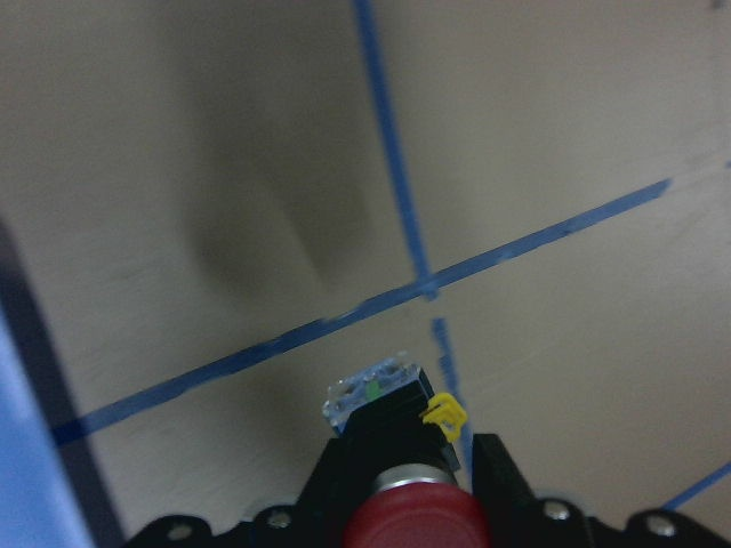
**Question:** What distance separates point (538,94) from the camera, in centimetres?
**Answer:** around 37.0 cm

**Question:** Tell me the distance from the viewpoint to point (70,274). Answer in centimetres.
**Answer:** around 25.7 cm

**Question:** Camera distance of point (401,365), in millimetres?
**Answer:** around 196 mm

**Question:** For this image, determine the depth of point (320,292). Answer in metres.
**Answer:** around 0.312 m

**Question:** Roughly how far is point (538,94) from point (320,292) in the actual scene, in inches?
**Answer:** around 8.3 in

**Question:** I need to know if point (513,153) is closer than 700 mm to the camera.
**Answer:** yep

